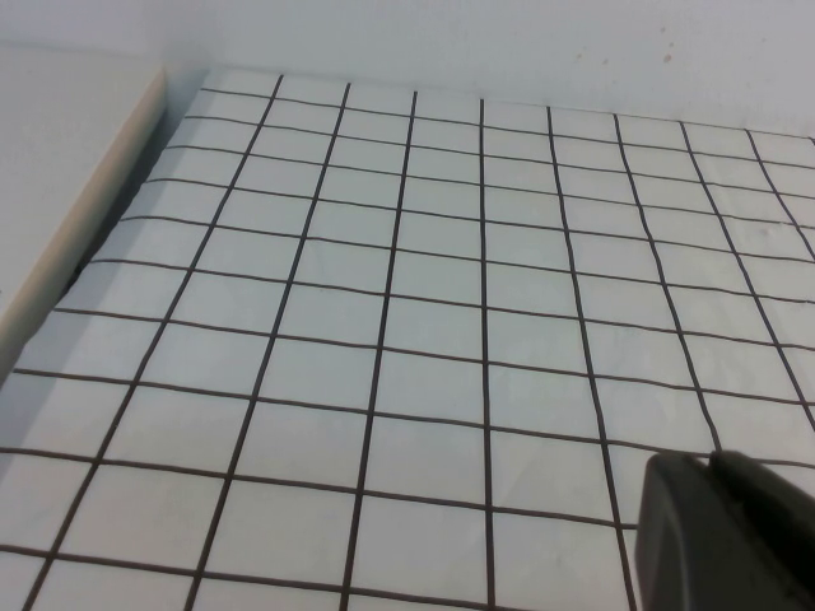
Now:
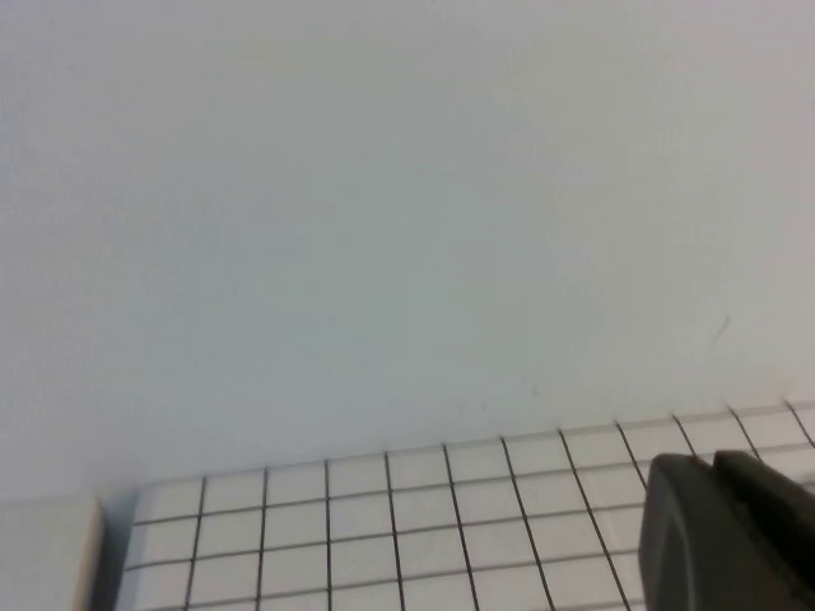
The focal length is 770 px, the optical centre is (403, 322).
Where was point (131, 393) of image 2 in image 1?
out of view
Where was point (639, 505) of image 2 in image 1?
[763, 185]
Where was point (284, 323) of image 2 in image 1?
out of view
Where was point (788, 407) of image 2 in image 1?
out of view
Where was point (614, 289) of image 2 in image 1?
out of view
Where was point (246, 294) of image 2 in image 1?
out of view
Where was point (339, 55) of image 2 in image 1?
out of view
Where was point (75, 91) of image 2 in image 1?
out of view
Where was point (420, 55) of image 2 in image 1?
out of view
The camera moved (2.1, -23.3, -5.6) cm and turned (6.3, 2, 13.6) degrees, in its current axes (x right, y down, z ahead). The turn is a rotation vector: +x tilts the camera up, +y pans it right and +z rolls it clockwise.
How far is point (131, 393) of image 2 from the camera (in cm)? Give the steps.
Match in image 1: out of view, so can't triangulate
Depth by eye ≈ 58.5 cm
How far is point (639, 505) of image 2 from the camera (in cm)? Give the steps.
Match in image 1: (763, 185)
Lens distortion: small
Without the rotation = (763, 185) rotated by (-6.3, -2, -13.6) degrees = (694, 197)
Disparity in y = 197 − 505 = -308 px
Pixels from centre = 197 − 322 = -125 px
Depth = (focal length × move down − pixels from centre × move ahead) ÷ disparity = (770 × (-23.3) − (-125) × (-5.6)) ÷ (-308) = (-17941 − 700) ÷ (-308) = -18641 ÷ (-308) = 60.5 cm
